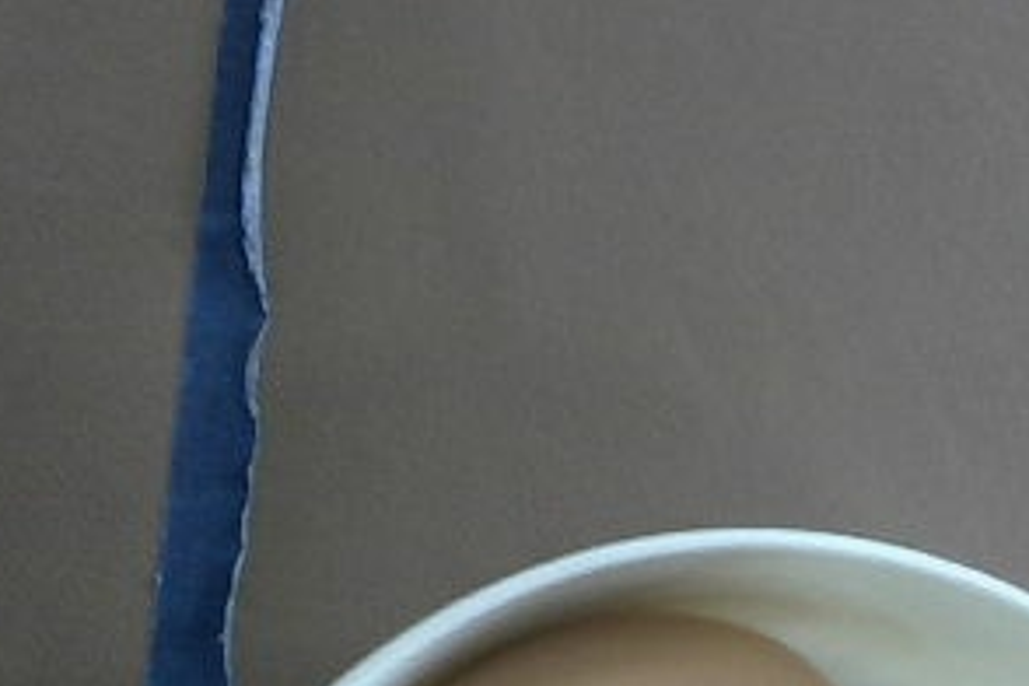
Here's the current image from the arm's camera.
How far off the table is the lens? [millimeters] 202 millimeters
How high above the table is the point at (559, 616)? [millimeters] 26 millimeters
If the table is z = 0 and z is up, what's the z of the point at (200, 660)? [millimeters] 0 millimeters
